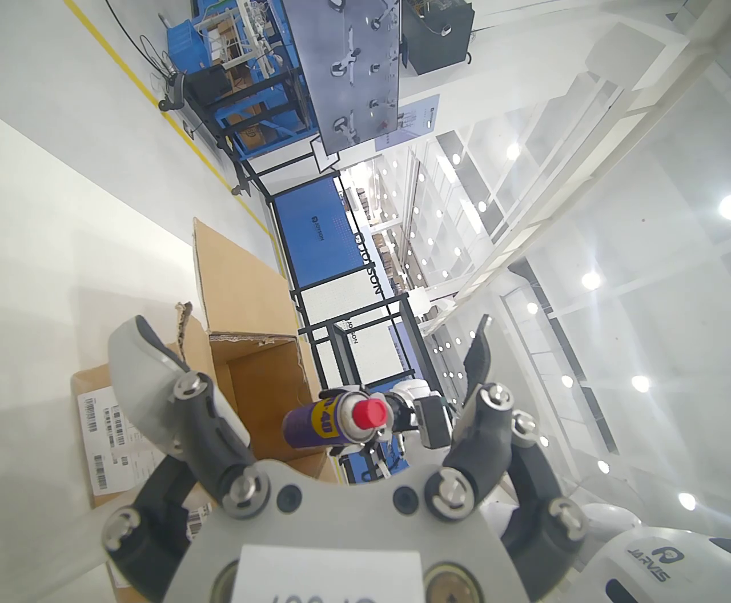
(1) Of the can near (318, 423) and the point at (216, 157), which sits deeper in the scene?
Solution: The point at (216, 157).
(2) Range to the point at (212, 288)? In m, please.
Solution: ~0.28 metres.
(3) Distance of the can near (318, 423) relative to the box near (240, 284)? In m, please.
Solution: ~0.20 metres.
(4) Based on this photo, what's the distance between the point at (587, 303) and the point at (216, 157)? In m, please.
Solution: ~5.65 metres.
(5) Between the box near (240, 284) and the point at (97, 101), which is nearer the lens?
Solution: The box near (240, 284).
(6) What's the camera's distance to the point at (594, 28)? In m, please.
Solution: ~2.94 metres.
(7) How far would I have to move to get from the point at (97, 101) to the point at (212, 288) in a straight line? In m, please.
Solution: ~1.82 metres.
